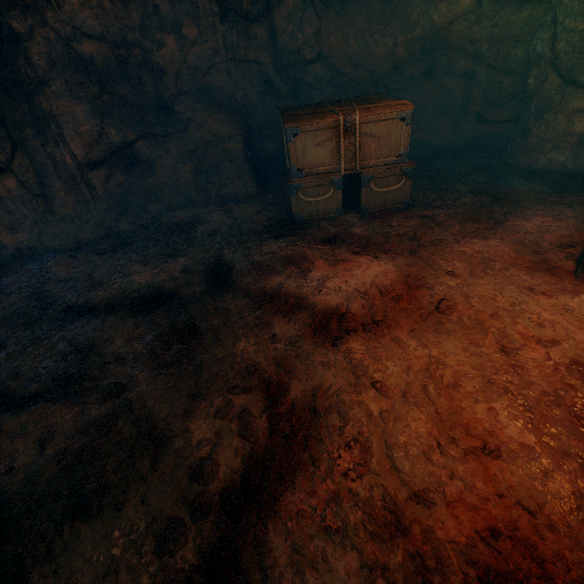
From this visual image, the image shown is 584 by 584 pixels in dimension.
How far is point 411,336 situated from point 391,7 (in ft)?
25.1

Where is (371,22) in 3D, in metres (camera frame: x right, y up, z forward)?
(1.81, 6.12, 6.63)

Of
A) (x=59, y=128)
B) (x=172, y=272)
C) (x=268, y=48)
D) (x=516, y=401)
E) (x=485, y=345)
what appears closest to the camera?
(x=516, y=401)

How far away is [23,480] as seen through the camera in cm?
237

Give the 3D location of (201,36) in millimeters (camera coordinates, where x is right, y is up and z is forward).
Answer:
(-2098, 5913, 6746)

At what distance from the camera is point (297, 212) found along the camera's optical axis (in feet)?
18.4

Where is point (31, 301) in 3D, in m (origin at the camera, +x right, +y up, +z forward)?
(-4.23, -0.16, 4.75)

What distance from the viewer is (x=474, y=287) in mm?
3566

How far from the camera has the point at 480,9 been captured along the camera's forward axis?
19.8 ft

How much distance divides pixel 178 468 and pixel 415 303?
3.02 meters

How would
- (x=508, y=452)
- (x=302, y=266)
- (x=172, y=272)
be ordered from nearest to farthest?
(x=508, y=452), (x=302, y=266), (x=172, y=272)

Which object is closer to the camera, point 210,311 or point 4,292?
point 210,311

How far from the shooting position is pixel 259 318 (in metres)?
3.80

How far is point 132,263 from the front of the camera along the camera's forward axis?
5.19 metres

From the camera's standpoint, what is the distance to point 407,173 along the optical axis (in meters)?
5.21

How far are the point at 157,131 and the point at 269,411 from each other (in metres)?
7.25

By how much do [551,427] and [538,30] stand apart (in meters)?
7.69

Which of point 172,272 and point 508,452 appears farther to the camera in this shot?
point 172,272

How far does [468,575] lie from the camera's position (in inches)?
65.2

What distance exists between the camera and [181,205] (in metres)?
7.09

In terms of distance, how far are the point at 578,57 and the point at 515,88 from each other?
1305 mm

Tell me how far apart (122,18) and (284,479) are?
8322 mm

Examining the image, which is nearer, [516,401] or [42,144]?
[516,401]
